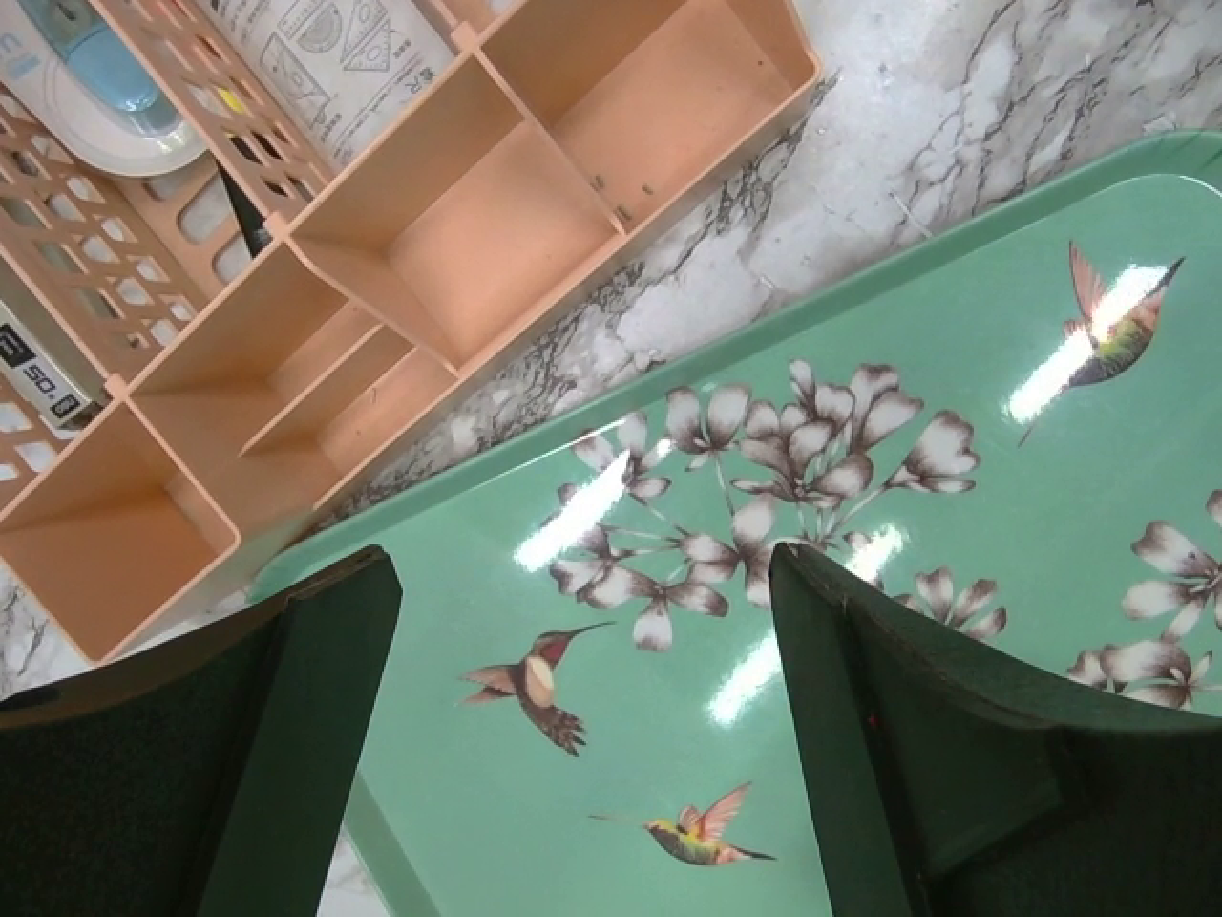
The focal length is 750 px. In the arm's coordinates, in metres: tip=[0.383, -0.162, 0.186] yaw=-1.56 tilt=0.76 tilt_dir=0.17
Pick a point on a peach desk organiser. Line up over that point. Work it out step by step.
Peach desk organiser: pixel (583, 119)
Spot straight below the gripper: (659, 462)
Error right in the image ≈ -0.029 m
Error up in the image ≈ 0.135 m
Image right, in the arm's axes = (cos(yaw), sin(yaw)) = (cos(-1.56), sin(-1.56)) = (0.011, -1.000)
Image up, in the arm's axes = (-sin(yaw), cos(yaw)) = (1.000, 0.011)
Move = error right · image right + error up · image up = -0.029 · (0.011, -1.000) + 0.135 · (1.000, 0.011) = (0.135, 0.030) m
Target = tip + move = (0.383, -0.162) + (0.135, 0.030) = (0.518, -0.132) m
Distance to move = √(0.135² + 0.030²) = 0.138 m
Lined up before moving (within 0.02 m)? 0.138 ≥ 0.02, so no
